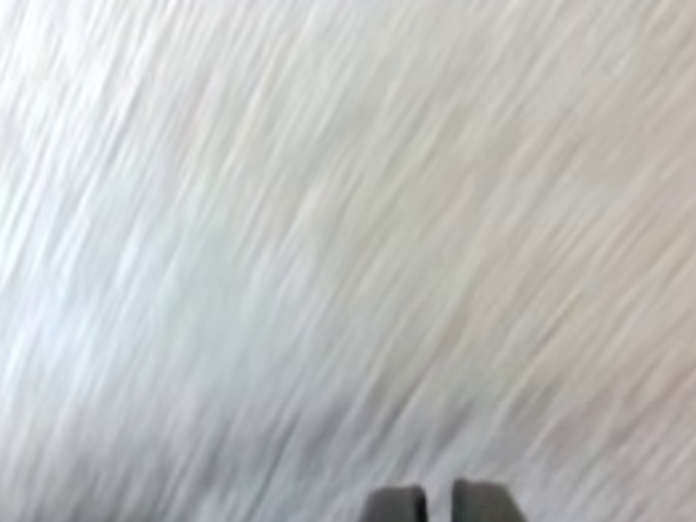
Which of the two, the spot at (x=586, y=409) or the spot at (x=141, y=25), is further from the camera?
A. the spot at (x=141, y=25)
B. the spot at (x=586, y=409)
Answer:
A
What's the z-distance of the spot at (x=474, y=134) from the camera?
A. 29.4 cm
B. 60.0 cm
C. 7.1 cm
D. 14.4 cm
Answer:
D
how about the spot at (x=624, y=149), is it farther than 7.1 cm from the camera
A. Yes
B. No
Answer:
A
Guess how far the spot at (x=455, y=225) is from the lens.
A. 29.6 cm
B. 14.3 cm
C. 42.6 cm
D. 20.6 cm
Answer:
B
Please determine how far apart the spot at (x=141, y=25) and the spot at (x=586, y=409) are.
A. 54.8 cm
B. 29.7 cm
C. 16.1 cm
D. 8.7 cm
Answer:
D
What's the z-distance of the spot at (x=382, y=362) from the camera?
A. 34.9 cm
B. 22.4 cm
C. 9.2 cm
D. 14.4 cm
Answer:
D
